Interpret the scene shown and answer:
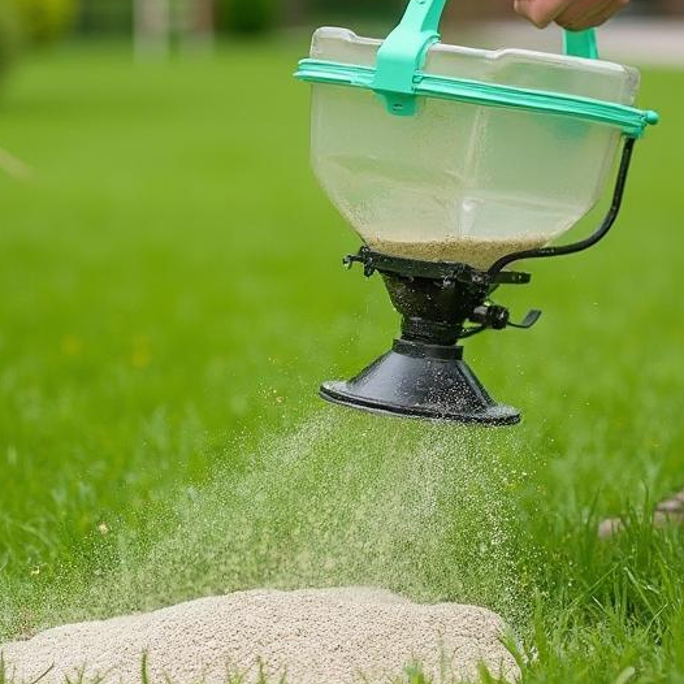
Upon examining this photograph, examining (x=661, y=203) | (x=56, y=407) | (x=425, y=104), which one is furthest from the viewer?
(x=661, y=203)

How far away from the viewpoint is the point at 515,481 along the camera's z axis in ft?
8.84

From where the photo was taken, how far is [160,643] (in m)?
2.05

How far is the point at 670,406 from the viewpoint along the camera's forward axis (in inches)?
140

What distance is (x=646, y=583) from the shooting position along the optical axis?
2259 mm

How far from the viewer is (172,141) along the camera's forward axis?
11.3m

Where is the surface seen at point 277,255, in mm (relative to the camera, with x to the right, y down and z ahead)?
(-242, -326, 5926)

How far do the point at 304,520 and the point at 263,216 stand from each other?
189 inches

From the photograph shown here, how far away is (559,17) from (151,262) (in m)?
3.91

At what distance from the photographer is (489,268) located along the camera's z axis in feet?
6.59

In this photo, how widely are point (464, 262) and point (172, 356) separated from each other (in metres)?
2.16

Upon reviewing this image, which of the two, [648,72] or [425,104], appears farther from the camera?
[648,72]

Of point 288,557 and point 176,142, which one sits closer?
point 288,557

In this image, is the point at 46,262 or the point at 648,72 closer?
the point at 46,262

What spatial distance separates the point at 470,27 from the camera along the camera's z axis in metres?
35.7

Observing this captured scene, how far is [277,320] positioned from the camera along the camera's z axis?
180 inches

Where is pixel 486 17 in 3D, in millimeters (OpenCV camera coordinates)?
(3943, -8828, 42816)

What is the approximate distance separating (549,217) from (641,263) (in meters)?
4.06

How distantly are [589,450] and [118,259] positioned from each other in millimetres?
3011

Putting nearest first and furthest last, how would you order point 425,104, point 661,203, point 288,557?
point 425,104 → point 288,557 → point 661,203

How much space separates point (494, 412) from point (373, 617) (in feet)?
1.11

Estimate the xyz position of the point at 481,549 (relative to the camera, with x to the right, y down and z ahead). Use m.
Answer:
(0.21, 0.31, 2.36)

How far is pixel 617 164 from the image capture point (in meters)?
2.14
